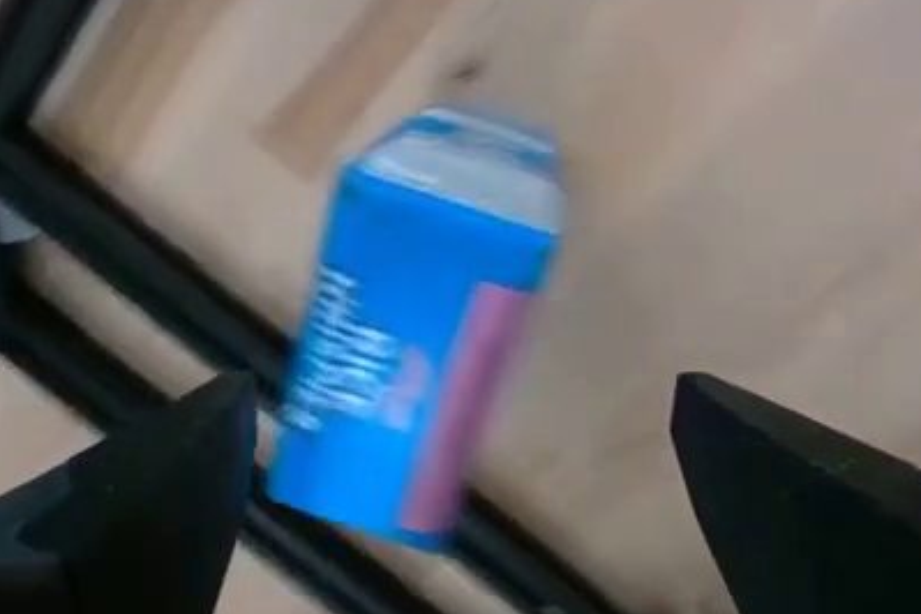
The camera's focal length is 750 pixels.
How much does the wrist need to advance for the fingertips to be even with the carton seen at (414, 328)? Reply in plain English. The axial distance from the jaws to the carton is 2.8 cm.
